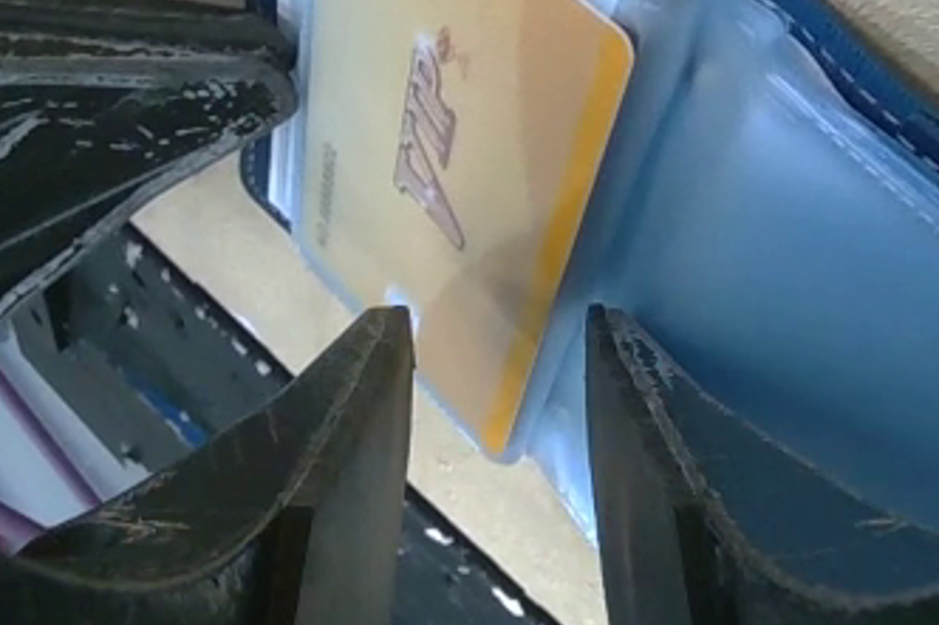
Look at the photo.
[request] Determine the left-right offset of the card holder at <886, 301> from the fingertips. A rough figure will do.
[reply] right by 4 centimeters
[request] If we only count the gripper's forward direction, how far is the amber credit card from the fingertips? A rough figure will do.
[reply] 2 centimeters
